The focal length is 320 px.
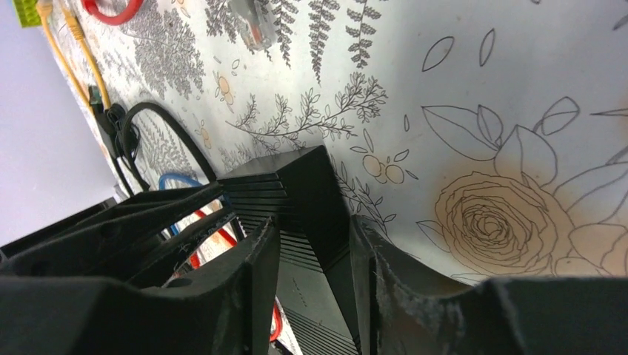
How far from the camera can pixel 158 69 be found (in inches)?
9.52

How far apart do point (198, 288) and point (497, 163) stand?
0.282 ft

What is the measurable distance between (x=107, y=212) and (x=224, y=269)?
157 mm

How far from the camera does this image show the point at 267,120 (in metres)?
0.17

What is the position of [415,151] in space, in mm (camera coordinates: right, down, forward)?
(34, -10, 111)

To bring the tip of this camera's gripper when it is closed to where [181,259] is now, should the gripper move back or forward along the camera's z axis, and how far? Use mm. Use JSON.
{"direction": "forward", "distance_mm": 41}

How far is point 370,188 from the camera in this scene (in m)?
0.14

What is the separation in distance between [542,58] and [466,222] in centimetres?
5.5

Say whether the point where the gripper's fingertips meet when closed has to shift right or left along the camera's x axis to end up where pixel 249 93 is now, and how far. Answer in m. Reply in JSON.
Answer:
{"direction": "left", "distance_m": 0.034}

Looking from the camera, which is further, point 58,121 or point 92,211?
point 58,121

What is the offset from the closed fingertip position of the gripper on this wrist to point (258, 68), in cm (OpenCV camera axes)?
(-2.8, -7.2, 0.4)

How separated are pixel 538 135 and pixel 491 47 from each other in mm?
26

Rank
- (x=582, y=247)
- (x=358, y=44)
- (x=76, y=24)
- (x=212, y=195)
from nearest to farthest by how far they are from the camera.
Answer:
1. (x=582, y=247)
2. (x=358, y=44)
3. (x=212, y=195)
4. (x=76, y=24)

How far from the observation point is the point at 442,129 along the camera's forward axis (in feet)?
0.33

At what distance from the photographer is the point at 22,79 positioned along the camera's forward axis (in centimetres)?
60.6

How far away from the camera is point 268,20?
0.13 m

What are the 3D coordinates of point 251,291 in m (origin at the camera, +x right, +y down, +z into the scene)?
(-0.017, 0.028, 0.081)

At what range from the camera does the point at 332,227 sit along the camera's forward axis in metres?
0.15

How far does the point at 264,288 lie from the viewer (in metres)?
0.10

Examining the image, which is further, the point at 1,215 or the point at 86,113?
the point at 1,215

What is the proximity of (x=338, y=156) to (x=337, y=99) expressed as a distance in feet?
0.09

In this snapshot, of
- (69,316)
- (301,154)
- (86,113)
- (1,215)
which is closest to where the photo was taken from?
(69,316)

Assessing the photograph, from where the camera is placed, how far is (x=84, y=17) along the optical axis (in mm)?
318

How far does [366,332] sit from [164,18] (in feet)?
0.69

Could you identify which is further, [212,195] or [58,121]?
[58,121]

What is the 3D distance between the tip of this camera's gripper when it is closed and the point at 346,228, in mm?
16

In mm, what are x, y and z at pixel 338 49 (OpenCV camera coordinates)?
(8, -47, 115)
